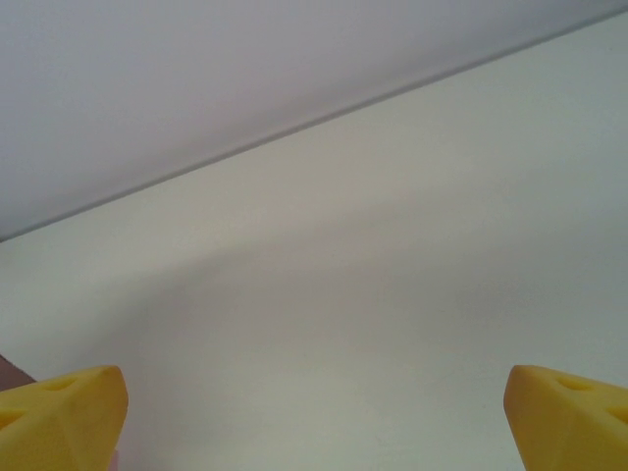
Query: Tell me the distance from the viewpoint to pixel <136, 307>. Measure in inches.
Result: 17.9in
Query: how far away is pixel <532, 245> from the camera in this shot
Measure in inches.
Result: 11.8in
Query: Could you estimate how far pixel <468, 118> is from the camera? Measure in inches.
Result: 16.4in
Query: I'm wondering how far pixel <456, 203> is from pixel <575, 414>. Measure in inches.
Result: 11.9in
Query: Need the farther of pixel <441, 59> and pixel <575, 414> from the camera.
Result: pixel <441, 59>
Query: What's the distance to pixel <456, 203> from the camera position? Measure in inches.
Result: 13.9in
